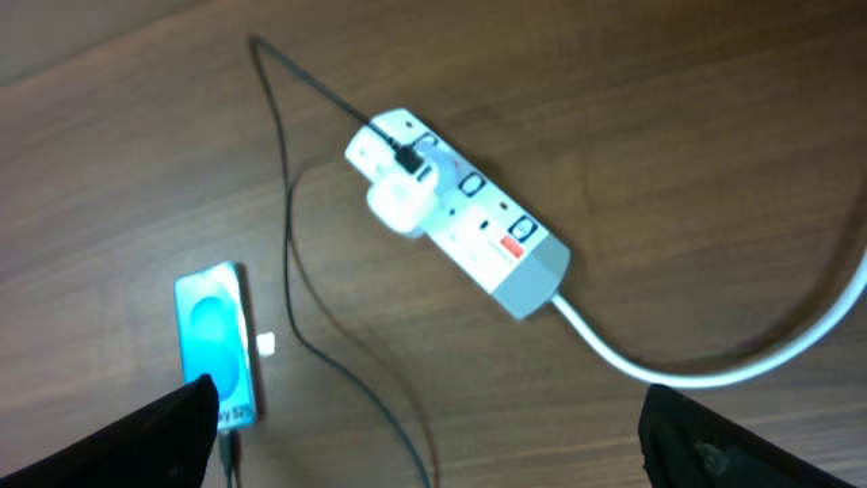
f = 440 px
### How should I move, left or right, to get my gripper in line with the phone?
left

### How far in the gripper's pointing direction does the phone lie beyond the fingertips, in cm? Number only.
26.2

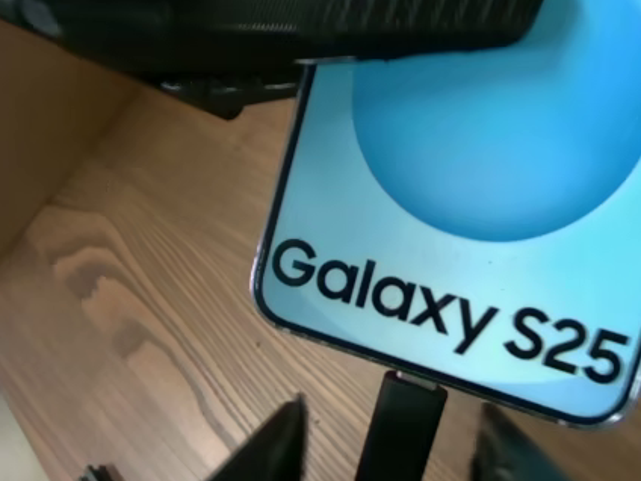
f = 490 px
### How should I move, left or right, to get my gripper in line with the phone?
right

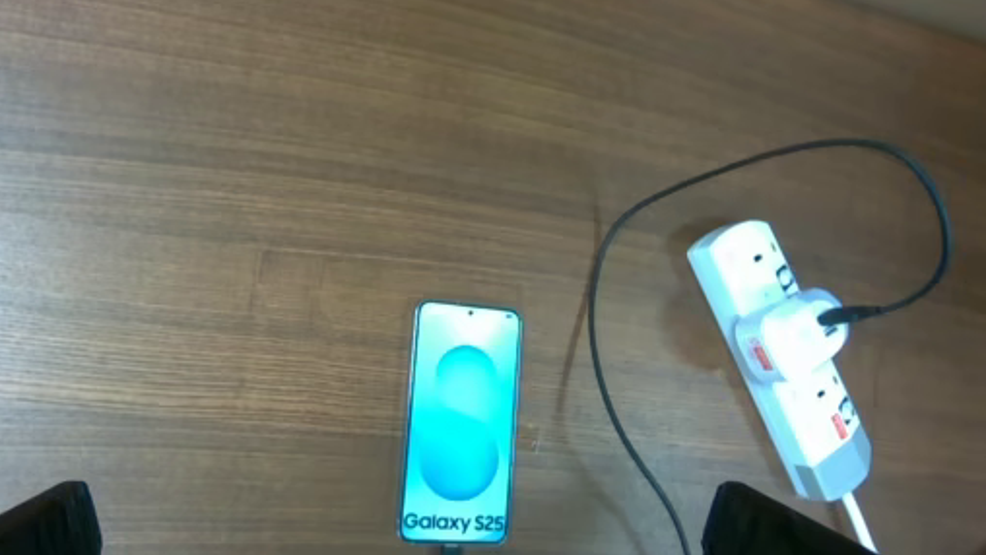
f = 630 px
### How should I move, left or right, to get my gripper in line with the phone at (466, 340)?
right

